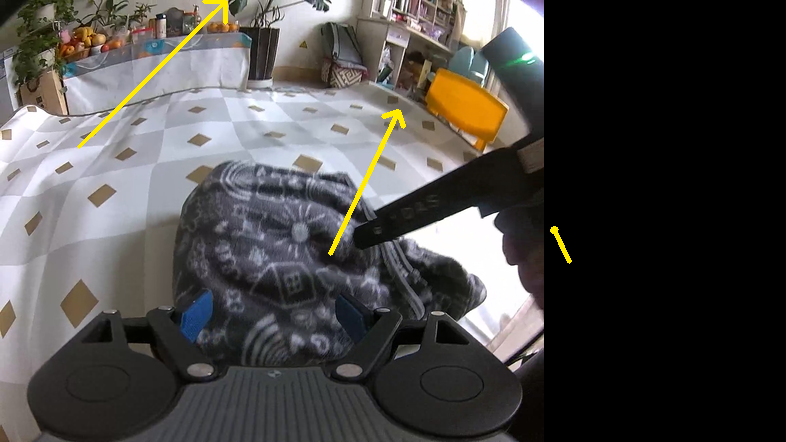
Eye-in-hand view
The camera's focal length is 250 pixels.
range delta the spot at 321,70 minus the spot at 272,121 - 116 centimetres
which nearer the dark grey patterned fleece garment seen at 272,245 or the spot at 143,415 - the spot at 143,415
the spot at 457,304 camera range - 20 centimetres
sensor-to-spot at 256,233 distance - 22 centimetres
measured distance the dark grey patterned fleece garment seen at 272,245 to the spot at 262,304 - 5 centimetres
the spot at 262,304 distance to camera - 19 centimetres
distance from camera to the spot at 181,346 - 7 centimetres
